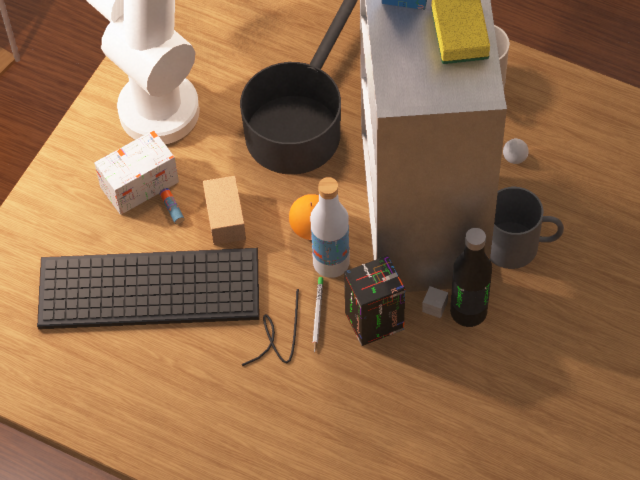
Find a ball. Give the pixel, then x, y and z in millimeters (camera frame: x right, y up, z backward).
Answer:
[515,151], at (328, 148, -2974)

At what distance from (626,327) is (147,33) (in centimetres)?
90.0

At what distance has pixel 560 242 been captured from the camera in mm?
2925

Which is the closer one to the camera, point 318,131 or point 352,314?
point 352,314

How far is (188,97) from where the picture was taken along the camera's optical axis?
3054 millimetres

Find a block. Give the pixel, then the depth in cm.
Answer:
(435, 302), 283.6 cm

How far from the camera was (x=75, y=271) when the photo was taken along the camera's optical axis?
2.900 metres

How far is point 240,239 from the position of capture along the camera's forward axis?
2.939 m

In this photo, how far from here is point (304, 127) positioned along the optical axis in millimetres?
3053

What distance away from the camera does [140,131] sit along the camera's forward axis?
9.912 ft

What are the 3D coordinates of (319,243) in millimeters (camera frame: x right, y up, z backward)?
(-1, -6, -2818)

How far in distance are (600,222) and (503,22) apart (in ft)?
4.288

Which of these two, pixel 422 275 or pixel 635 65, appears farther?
pixel 635 65

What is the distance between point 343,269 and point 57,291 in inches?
18.37

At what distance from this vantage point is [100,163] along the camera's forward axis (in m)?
2.937

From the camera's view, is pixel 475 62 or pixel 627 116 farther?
pixel 627 116

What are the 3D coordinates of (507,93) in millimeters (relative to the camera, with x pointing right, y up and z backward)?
(326, 255, -3084)

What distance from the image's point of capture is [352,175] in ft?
9.855

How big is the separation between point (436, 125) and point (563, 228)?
46.4 cm
